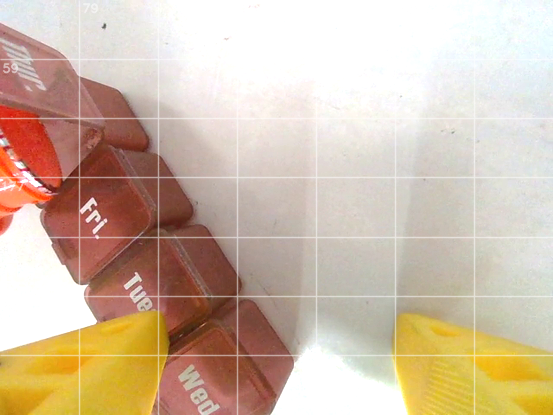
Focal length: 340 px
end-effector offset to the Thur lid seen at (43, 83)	left: 5.7 centimetres, up: 6.3 centimetres, forward: 1.6 centimetres
